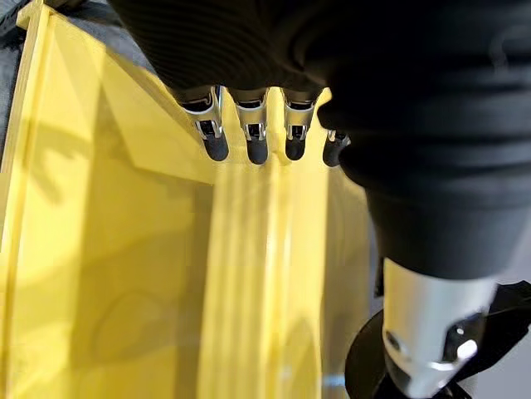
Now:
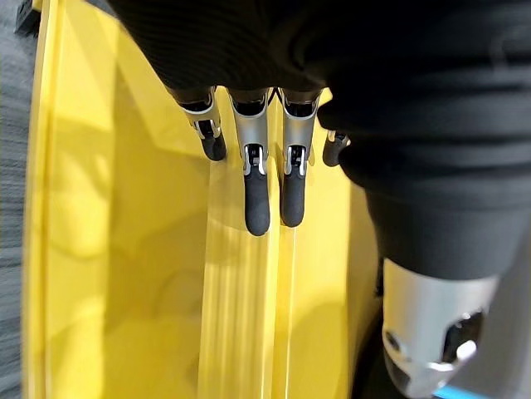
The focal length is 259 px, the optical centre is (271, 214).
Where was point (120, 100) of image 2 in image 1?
[102, 119]
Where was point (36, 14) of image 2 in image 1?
[18, 30]
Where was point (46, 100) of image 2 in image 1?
[26, 116]
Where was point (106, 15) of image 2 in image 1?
[94, 40]
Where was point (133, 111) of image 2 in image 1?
[114, 131]
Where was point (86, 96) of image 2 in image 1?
[68, 114]
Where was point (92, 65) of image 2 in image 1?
[76, 85]
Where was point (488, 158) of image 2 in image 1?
on the gripper
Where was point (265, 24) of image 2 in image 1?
on the gripper
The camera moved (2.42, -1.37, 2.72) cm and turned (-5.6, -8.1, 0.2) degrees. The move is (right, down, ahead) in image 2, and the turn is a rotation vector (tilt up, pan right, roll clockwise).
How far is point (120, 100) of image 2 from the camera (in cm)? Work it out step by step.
In image 1: (102, 119)
Lens distortion: small
Without the rotation = (102, 119) rotated by (5.6, 8.1, -0.2) degrees = (144, 98)
Disparity in x = 144 − 120 = 24 px
Pixels from centre = 144 − 271 = -127 px
Depth = (focal length × move right − pixels from centre × move ahead) ÷ disparity = (259 × 2.42 − (-127) × 2.72) ÷ 24 = (626.78 − (-345.44)) ÷ 24 = 972.22 ÷ 24 = 40.5 cm
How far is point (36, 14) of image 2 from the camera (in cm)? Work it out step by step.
In image 1: (18, 30)
Lens distortion: small
Without the rotation = (18, 30) rotated by (5.6, 8.1, -0.2) degrees = (66, 15)
Disparity in x = 66 − 36 = 30 px
Pixels from centre = 66 − 271 = -205 px
Depth = (focal length × move right − pixels from centre × move ahead) ÷ disparity = (259 × 2.42 − (-205) × 2.72) ÷ 30 = (626.78 − (-557.6)) ÷ 30 = 1184.38 ÷ 30 = 39.5 cm
